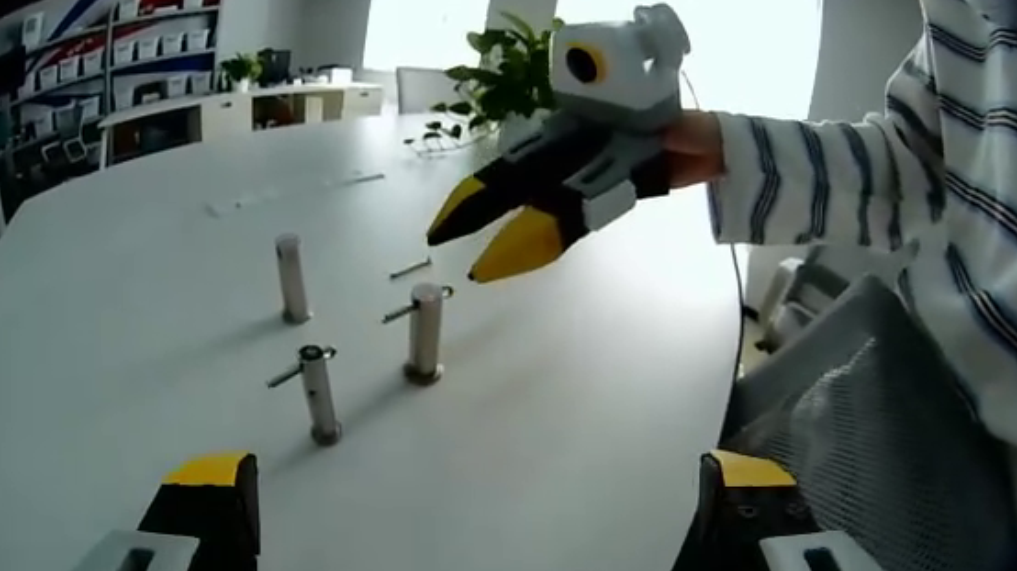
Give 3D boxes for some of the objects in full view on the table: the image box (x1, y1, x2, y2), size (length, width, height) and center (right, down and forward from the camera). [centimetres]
- metal cylindrical pin: [297, 345, 341, 446]; [1.5, 1.0, 6.4]; [-9.4, 6.0, 17.6] cm

